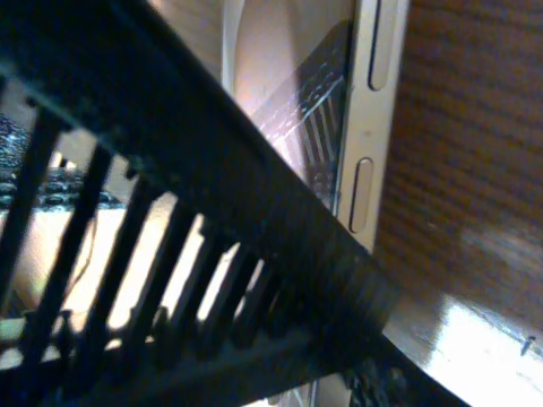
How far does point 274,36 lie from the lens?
0.108 meters

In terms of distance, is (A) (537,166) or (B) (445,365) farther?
(B) (445,365)

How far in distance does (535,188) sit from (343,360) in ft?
0.180

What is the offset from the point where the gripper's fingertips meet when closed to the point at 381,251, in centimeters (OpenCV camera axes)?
(3.7, -2.1, 1.0)

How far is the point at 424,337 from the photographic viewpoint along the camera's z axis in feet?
0.338

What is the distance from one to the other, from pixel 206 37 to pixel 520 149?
10.0 centimetres

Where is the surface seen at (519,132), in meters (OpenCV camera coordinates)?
(0.052, -0.015, 0.080)

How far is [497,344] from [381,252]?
0.034 metres

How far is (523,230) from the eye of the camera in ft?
0.275

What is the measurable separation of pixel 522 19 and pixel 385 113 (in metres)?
0.032

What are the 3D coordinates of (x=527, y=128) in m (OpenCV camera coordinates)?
(0.053, -0.016, 0.079)

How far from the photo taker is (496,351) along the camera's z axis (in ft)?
0.304

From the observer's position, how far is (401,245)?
10.1cm

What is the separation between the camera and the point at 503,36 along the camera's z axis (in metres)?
0.078

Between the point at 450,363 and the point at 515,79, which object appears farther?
the point at 450,363

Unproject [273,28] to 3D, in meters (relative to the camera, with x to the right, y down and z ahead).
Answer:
(0.000, -0.051, 0.108)

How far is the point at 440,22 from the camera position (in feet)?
0.276

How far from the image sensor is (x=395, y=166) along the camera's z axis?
0.097m

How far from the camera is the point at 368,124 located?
9.7 centimetres

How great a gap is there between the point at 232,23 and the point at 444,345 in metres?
0.112

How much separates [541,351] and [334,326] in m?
0.054

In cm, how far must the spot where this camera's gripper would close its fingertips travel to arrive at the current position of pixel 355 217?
4.3
